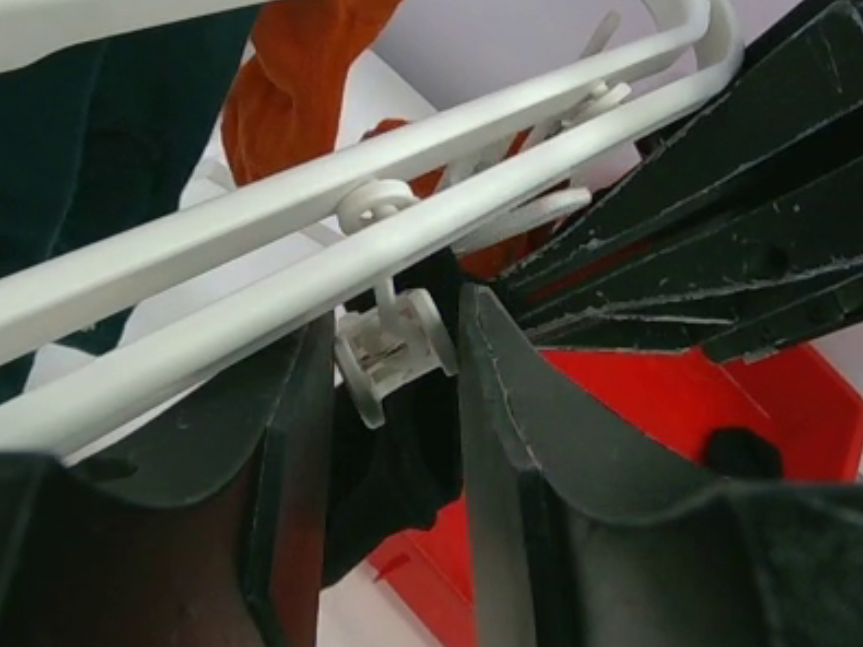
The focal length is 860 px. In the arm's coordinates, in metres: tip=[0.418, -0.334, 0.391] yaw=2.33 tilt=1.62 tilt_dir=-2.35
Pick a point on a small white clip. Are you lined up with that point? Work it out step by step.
Small white clip: at (389, 342)
Where the gripper would land if lowered straight down: (394, 310)
Gap right in the picture ≈ 0.001 m
Gap up in the picture ≈ -0.003 m
Picture right, in the arm's axes = (cos(yaw), sin(yaw)) = (cos(2.33), sin(2.33)) = (-0.688, 0.725)
Picture up, in the arm's axes = (-sin(yaw), cos(yaw)) = (-0.725, -0.688)
Move = gap right * picture right + gap up * picture up = 0.001 * (-0.688, 0.725) + (-0.003) * (-0.725, -0.688) = (0.001, 0.003) m
New position = tip + move = (0.418, -0.334) + (0.001, 0.003) = (0.419, -0.331) m
Length of the move = sqrt(0.001^2 + 0.003^2) = 0.003 m
Lined up (within 0.02 m)? 0.003 < 0.02, so yes
